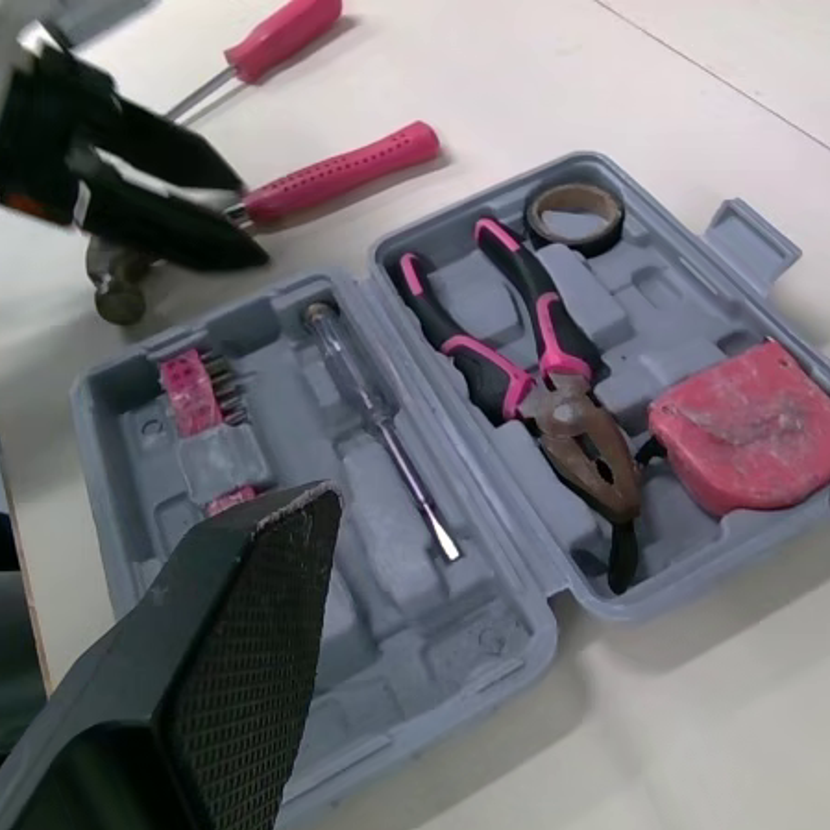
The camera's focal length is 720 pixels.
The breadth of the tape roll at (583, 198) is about 4.3 cm.
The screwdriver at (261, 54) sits 43.0 cm from the camera.
